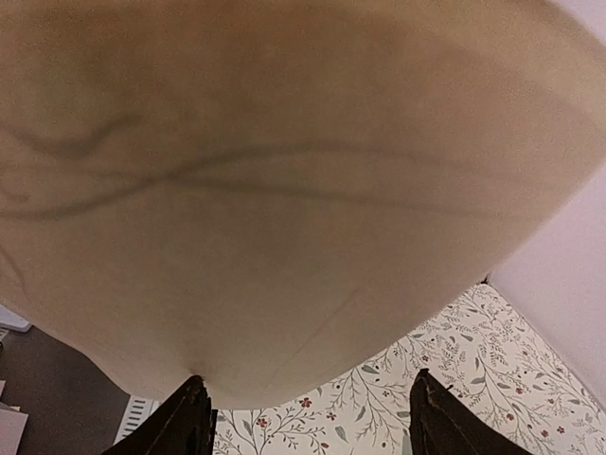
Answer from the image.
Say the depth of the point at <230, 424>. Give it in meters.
0.394

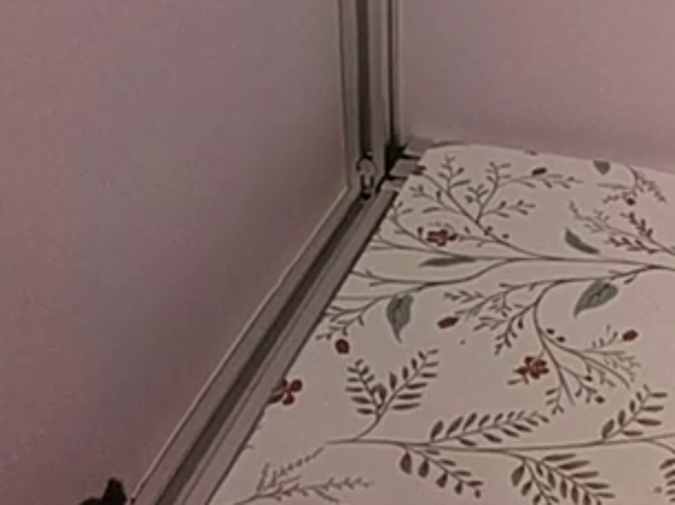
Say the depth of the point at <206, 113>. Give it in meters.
0.337

